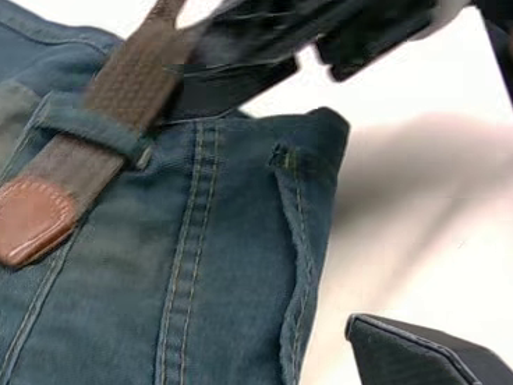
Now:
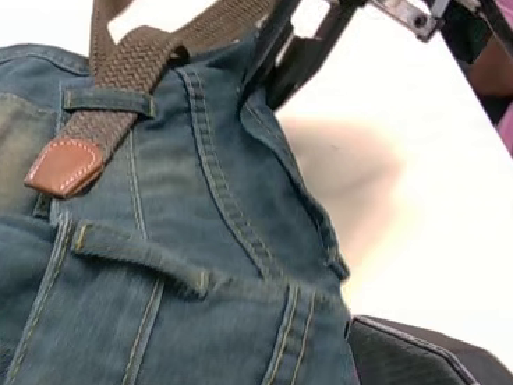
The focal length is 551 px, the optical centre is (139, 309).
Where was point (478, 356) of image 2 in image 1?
on the gripper
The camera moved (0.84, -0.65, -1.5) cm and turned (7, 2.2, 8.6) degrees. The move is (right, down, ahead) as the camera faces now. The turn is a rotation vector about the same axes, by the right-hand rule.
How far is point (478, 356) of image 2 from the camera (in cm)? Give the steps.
Same point in image 1: it moves with the camera, so can't triangulate
Estimated depth ≈ 7.5 cm
